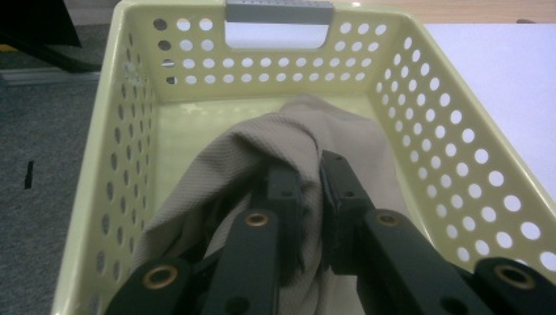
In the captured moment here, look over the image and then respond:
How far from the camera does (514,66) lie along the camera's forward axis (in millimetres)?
351

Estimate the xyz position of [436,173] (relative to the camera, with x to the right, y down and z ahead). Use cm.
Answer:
(11.0, 1.1, 19.8)

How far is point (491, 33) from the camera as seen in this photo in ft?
1.257

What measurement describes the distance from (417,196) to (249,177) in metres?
0.164

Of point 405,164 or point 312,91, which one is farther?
point 312,91

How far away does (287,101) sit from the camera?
0.243 metres

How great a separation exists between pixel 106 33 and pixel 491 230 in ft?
4.539

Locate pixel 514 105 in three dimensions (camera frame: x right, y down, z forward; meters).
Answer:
(0.259, -0.057, 0.310)

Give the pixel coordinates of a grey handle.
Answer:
(279, 12)

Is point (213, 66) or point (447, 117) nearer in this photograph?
point (447, 117)

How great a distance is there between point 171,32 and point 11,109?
111.8 cm

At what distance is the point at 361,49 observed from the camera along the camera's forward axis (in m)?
0.235

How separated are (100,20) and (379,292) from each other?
1479mm

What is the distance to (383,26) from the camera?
8.75 inches

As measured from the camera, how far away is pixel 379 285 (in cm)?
6.2

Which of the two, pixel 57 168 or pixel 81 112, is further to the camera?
pixel 81 112

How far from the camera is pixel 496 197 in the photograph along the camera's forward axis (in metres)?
0.158

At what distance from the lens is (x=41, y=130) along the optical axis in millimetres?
927
